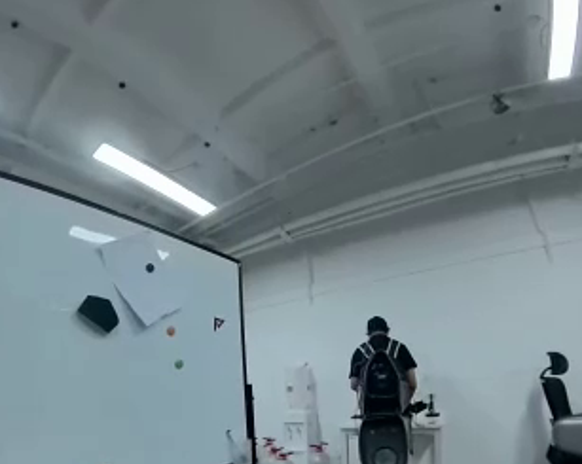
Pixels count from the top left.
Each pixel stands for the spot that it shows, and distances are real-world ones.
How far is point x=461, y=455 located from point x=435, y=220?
2.41 metres
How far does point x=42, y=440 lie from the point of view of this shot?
0.41 metres
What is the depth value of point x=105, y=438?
0.54 metres
